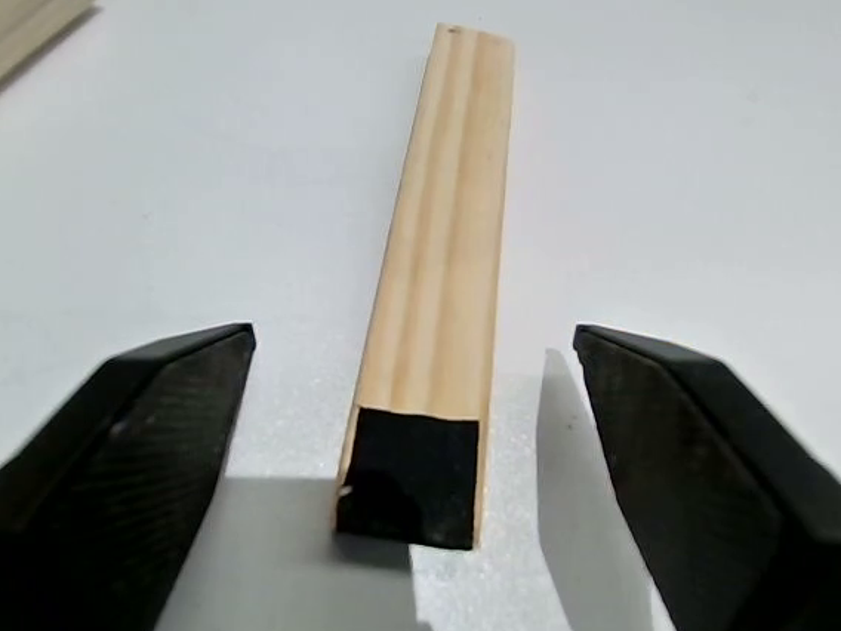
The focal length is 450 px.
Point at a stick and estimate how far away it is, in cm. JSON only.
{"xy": [416, 437], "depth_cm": 8.5}
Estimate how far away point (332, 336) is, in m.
0.113
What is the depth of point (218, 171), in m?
0.133
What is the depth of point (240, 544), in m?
0.089
